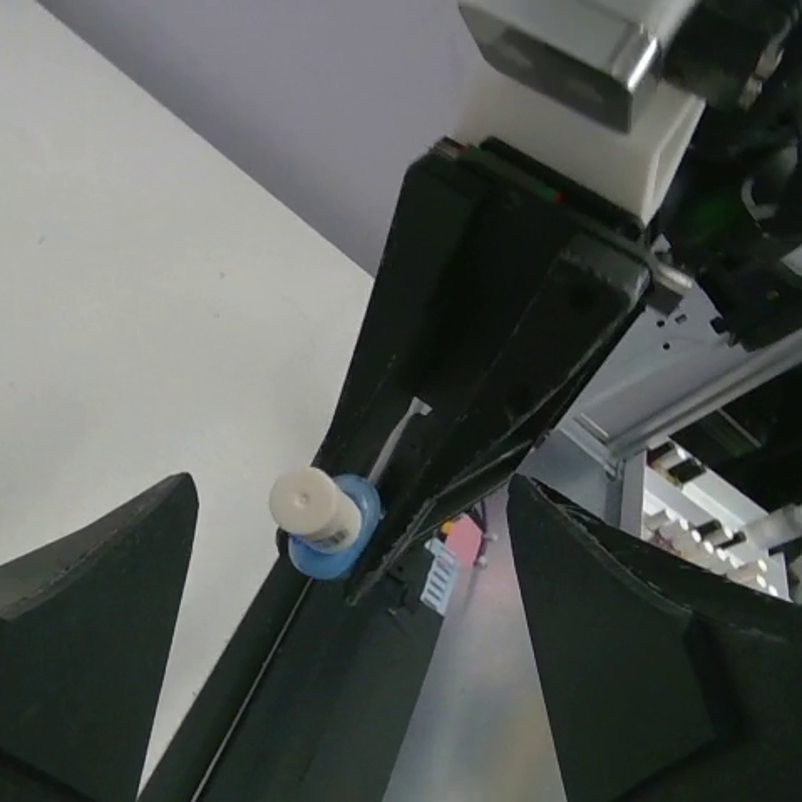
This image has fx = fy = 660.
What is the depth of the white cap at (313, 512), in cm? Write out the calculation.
True span ≈ 1.5 cm
Opposite edges: (300, 537), (332, 480)
Apparent span = sqrt((332 - 300)^2 + (537 - 480)^2) = 65 px
Depth = focal length * true span / apparent span = 660 * 1.5 / 65 = 15.2 cm
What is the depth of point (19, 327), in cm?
54.8
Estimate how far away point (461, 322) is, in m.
0.207
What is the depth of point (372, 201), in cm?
81.8
